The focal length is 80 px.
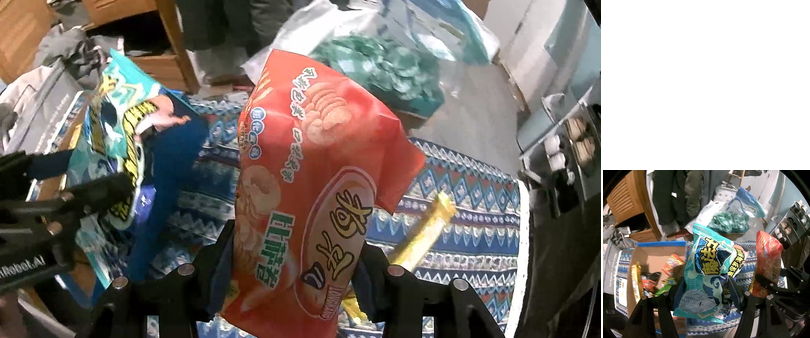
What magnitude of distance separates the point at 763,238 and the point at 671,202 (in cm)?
49.8

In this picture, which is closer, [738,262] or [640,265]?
[738,262]

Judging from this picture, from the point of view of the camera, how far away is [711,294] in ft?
0.34

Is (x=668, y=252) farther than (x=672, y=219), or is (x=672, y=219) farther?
(x=672, y=219)

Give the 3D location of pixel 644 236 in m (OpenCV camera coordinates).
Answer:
(-0.639, -0.215, 0.614)

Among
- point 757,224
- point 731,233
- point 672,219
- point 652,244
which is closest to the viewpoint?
point 652,244

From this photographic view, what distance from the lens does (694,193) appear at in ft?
1.01

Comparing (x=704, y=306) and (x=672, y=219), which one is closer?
(x=704, y=306)

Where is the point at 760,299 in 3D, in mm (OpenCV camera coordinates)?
(58, 46, 62)

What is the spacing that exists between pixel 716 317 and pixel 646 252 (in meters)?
0.36

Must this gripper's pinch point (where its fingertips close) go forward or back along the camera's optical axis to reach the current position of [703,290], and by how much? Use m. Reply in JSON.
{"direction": "back", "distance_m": 0.026}

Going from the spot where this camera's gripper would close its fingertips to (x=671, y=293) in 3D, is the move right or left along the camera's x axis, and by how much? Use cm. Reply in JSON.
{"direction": "left", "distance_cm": 3.6}

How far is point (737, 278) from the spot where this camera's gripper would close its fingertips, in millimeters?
251

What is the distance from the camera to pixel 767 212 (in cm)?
29.5

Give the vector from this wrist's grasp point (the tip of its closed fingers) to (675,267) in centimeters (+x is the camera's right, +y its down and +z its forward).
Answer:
(-11.1, 0.1, 13.8)

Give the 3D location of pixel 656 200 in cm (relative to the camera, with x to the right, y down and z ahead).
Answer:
(-29.4, -33.5, 30.8)

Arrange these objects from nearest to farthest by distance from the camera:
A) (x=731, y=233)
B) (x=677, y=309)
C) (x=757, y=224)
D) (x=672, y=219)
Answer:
1. (x=677, y=309)
2. (x=672, y=219)
3. (x=731, y=233)
4. (x=757, y=224)

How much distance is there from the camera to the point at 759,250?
0.419 ft

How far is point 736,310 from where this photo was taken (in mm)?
261

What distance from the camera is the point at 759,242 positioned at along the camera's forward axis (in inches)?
4.99

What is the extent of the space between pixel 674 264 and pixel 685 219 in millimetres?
356

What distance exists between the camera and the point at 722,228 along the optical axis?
423 mm

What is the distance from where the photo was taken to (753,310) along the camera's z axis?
47 millimetres

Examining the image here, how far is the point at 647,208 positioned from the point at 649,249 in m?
0.45

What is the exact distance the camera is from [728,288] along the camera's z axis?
105 millimetres

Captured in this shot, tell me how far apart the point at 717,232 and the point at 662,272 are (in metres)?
0.39

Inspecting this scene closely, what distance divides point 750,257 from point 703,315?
386 mm
